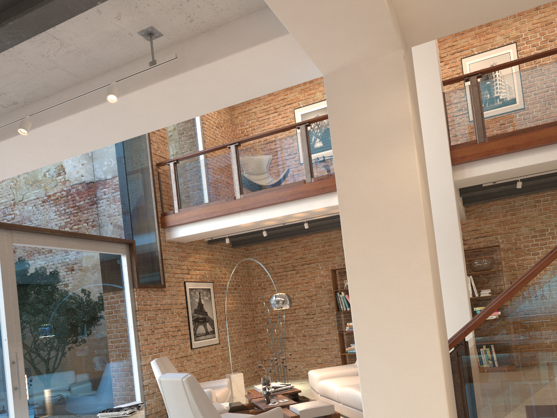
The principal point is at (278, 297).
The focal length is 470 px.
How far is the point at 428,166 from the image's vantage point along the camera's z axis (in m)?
6.02

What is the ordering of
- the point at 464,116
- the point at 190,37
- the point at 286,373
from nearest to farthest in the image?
1. the point at 190,37
2. the point at 464,116
3. the point at 286,373

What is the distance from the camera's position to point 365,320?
260 centimetres

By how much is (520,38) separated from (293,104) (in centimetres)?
431

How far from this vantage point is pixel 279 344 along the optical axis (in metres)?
10.2

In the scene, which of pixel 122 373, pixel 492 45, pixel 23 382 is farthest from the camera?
pixel 492 45

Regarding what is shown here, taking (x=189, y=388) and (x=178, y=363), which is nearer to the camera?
(x=189, y=388)

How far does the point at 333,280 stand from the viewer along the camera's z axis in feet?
30.7

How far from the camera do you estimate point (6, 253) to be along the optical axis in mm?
5280

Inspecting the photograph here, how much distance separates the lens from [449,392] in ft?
8.48

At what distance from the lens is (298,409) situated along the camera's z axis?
198 inches

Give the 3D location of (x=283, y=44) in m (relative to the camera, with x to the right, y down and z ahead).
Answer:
(0.02, -1.35, 2.53)

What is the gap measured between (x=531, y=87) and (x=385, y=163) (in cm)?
433

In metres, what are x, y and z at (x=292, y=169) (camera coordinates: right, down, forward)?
(0.21, -1.86, 6.92)

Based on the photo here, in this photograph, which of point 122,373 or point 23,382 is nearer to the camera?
point 23,382

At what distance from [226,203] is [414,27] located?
503cm

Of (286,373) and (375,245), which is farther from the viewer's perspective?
(286,373)

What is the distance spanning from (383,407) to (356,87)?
175 centimetres

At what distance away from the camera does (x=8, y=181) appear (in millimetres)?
6042

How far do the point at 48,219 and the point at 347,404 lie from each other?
4.73 metres

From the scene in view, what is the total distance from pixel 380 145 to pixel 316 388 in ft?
16.0

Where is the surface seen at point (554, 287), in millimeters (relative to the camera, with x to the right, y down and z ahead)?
(1546, -58, 2661)

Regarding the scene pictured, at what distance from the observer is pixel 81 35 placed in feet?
8.34
